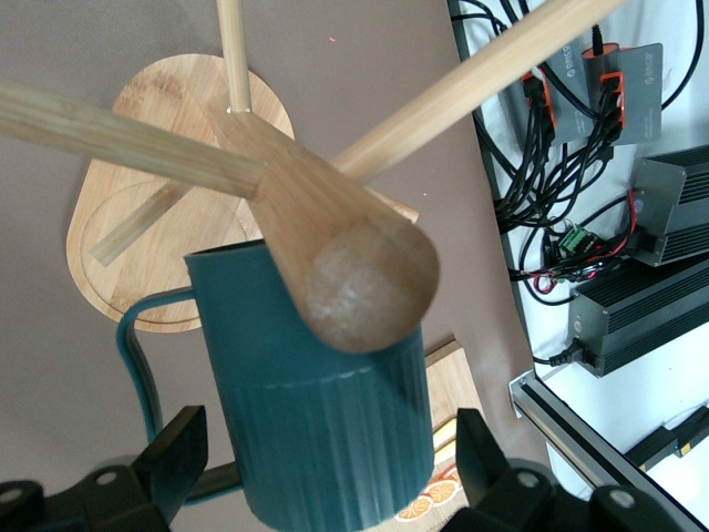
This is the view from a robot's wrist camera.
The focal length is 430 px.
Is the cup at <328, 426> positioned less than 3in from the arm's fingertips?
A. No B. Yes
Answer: B.
